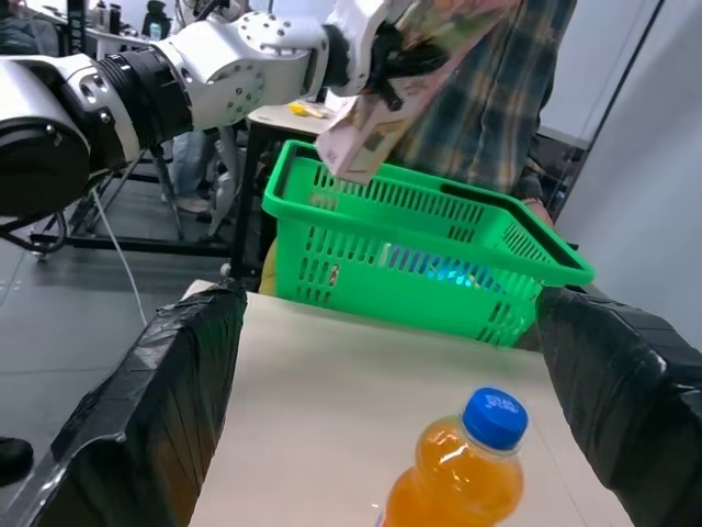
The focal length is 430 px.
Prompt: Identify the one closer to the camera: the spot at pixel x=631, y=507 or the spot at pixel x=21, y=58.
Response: The spot at pixel x=631, y=507.

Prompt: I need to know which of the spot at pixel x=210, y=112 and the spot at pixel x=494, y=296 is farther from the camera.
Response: The spot at pixel x=494, y=296.

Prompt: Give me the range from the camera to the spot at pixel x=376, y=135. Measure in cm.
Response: Around 43.3 cm.

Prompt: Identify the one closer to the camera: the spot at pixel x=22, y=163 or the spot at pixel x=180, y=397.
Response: The spot at pixel x=180, y=397.

